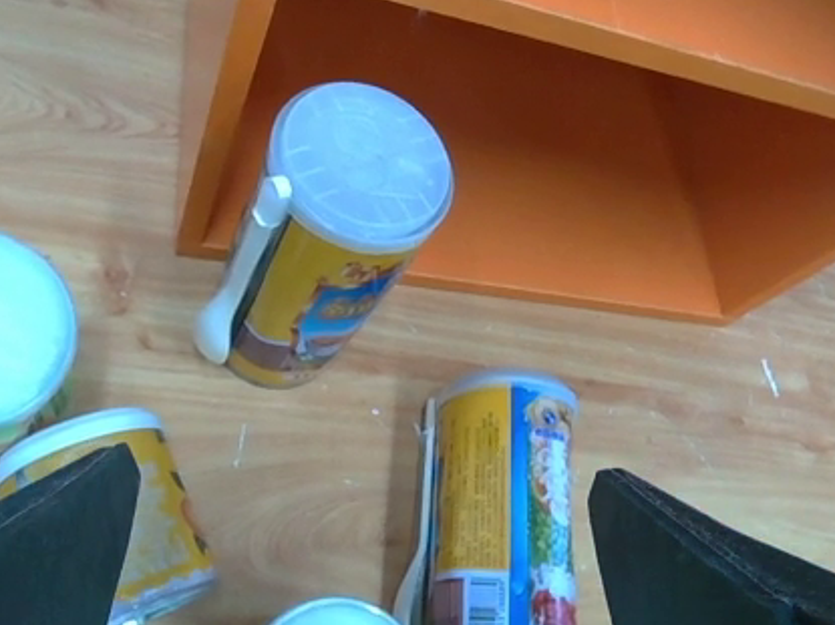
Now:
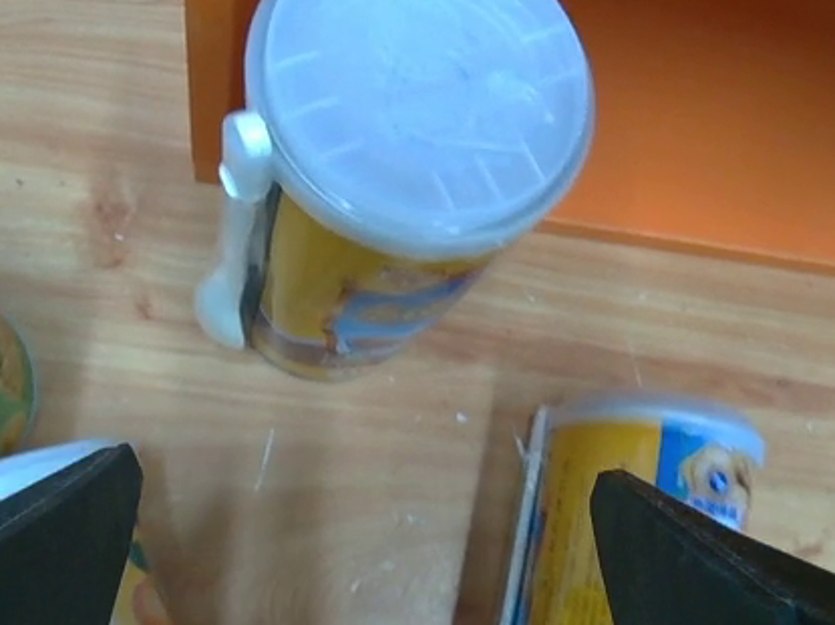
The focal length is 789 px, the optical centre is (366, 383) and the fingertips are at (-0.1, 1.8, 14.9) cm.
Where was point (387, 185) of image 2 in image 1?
[352, 211]
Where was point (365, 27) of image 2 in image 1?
[332, 133]
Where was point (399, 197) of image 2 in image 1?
[359, 217]
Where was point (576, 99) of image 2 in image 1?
[443, 172]
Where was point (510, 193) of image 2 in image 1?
[415, 216]
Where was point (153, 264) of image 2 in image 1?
[149, 311]
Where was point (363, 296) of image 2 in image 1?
[328, 291]
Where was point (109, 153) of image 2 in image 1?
[112, 237]
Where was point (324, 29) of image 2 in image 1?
[312, 134]
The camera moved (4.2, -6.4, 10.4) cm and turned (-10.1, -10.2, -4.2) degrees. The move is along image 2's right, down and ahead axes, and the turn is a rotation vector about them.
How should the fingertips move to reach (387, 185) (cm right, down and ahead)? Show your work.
Match in image 1: (352, 211)
Lens distortion: small
Corrected for the turn = (352, 211) rotated by (10.1, 10.2, 4.2) degrees = (516, 59)
Shift in x = 516 - 387 = 129 px
Pixels from centre = 516 - 366 = 150 px
Depth = (focal length * move right - pixels from centre * move ahead) / shift = (789 * 4.2 - 150 * 10.4) / 129 = (3313.8 - 1560) / 129 = 1753.8 / 129 = 13.6 cm
Right of the camera = (x - centre x) * depth / focal length = (387 - 366) * 13.6 / 789 = 0.4 cm
Down from the camera = (y - centre y) * depth / focal length = (185 - 383) * 13.6 / 789 = -3.4 cm
From the fingertips = (right, down, depth) - fingertips = (0.4, -3.4, 13.6) - (-0.1, 1.8, 14.9) = (0.5, -5.2, -1.3) cm
Is that point where the fingertips would close? no
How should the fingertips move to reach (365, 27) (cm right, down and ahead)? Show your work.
Match in image 1: (332, 133)
Lens distortion: small
Corrected for the turn = (332, 133) rotated by (10.1, 10.2, 4.2) degrees = (502, -32)
Shift in x = 502 - 365 = 137 px
Pixels from centre = 502 - 366 = 136 px
Depth = (focal length * move right - pixels from centre * move ahead) / shift = (789 * 4.2 - 136 * 10.4) / 137 = (3313.8 - 1414.4) / 137 = 1899.4 / 137 = 13.9 cm
Right of the camera = (x - centre x) * depth / focal length = (365 - 366) * 13.9 / 789 = 0.0 cm
Down from the camera = (y - centre y) * depth / focal length = (27 - 383) * 13.9 / 789 = -6.3 cm
From the fingertips = (right, down, depth) - fingertips = (0.0, -6.3, 13.9) - (-0.1, 1.8, 14.9) = (0.1, -8.1, -1.0) cm
Is that point where the fingertips would close? no
